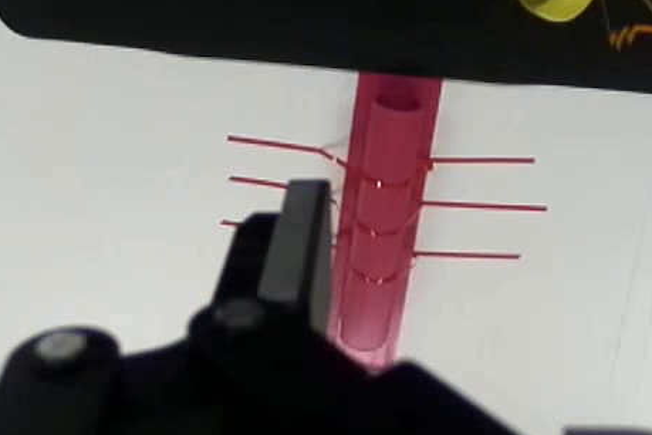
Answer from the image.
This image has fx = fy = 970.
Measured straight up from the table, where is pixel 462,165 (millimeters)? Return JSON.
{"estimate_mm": 0}

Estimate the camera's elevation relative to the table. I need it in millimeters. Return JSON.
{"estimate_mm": 465}

